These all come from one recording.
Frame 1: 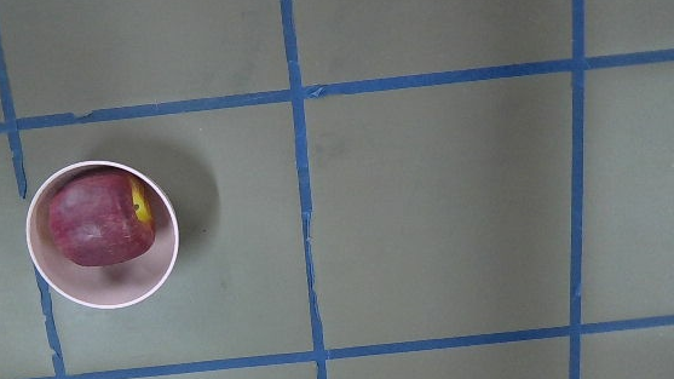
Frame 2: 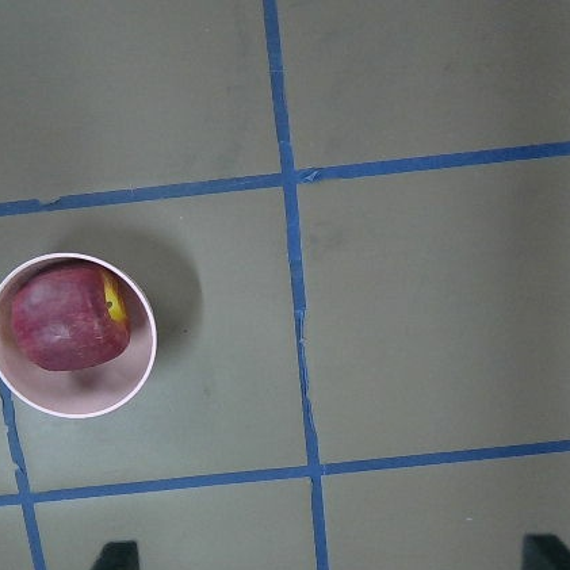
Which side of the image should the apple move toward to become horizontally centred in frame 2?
Right
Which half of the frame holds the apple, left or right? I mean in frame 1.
Left
